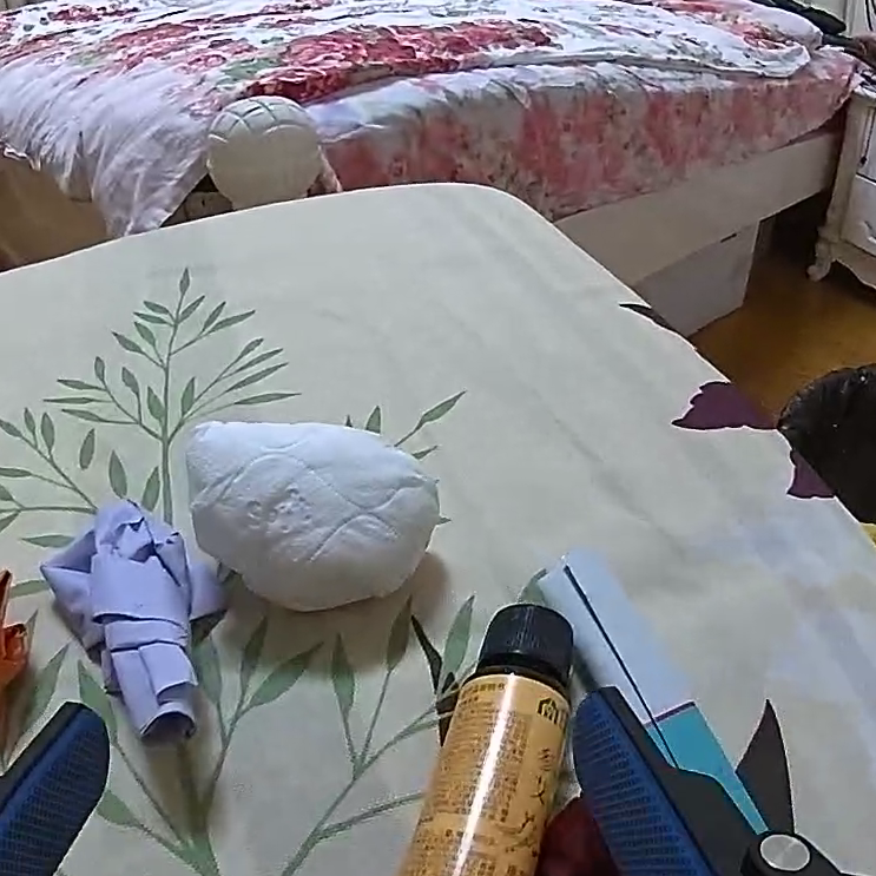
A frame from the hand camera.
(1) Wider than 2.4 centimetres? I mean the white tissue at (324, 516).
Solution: yes
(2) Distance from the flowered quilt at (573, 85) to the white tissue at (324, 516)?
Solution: 81.8 centimetres
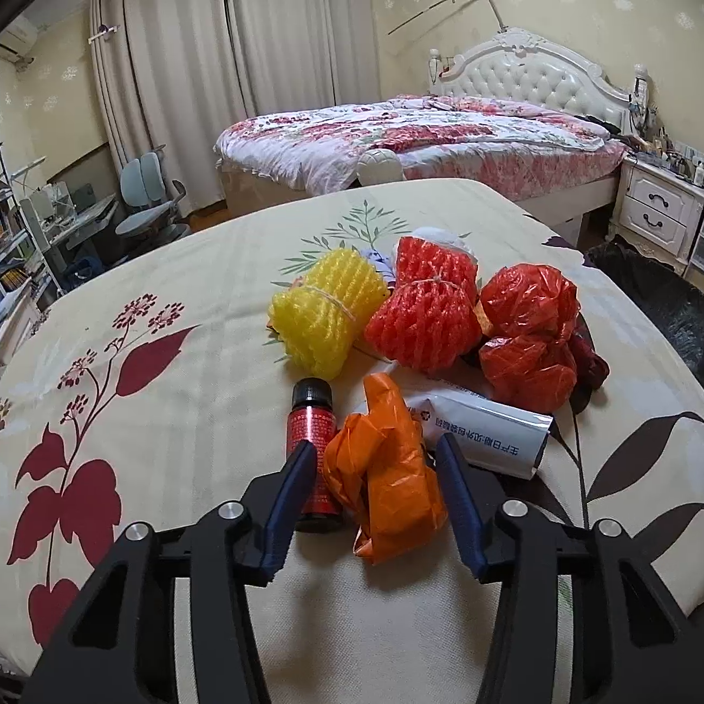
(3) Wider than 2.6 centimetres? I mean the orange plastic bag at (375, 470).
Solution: yes
